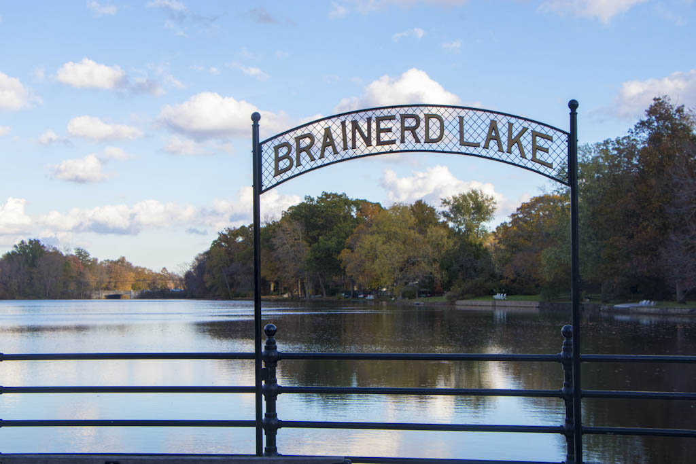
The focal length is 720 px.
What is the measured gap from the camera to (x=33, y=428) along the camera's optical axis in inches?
416

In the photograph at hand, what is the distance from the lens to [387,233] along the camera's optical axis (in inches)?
2908

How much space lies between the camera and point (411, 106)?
19.2ft

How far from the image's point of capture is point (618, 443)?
29.1 feet

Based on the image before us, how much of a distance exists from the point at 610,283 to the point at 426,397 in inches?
1631

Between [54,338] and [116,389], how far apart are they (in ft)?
83.0

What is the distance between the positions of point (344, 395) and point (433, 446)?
4.58 metres

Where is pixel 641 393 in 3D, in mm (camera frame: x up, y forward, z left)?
(-1156, 5180, -2109)

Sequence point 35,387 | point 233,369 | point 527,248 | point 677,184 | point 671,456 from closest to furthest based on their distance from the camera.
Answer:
point 35,387
point 671,456
point 233,369
point 677,184
point 527,248

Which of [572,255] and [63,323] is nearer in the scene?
[572,255]

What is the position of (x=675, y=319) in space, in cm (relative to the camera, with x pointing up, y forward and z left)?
(-435, 3584, -1628)

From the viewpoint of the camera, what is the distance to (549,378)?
14.8 m

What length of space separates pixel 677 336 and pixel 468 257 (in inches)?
1820

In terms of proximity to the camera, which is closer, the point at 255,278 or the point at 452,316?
the point at 255,278

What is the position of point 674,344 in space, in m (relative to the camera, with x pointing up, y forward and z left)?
(-3.35, 21.58, -9.76)

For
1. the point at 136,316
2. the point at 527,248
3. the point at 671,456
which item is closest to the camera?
the point at 671,456

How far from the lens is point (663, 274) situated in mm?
43500

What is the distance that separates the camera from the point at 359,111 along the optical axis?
5.87 metres

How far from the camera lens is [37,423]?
532 centimetres

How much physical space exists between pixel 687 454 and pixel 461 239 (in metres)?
67.9

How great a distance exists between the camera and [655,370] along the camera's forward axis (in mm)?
15820

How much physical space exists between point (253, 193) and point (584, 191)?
48.2 meters

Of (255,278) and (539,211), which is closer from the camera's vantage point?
(255,278)
